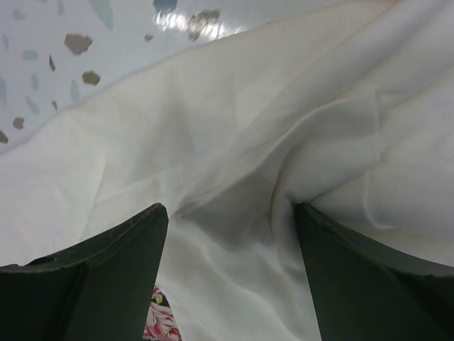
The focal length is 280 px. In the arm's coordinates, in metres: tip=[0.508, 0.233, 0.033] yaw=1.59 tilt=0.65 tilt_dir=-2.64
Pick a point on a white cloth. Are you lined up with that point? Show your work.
White cloth: pixel (323, 108)
Going straight down, the gripper lands at: (231, 206)
Offset right in the picture ≈ 0.043 m
Offset up in the picture ≈ 0.053 m
Picture right, in the arm's axes = (cos(yaw), sin(yaw)) = (cos(1.59), sin(1.59)) = (-0.019, 1.000)
Picture up, in the arm's axes = (-sin(yaw), cos(yaw)) = (-1.000, -0.019)
Move = offset right · picture right + offset up · picture up = 0.043 · (-0.019, 1.000) + 0.053 · (-1.000, -0.019) = (-0.054, 0.042) m
Target = tip + move = (0.508, 0.233) + (-0.054, 0.042) = (0.454, 0.275) m
Distance to move = √((-0.054)² + 0.042²) = 0.068 m
Lined up (within 0.02 m)? 0.068 ≥ 0.02, so no
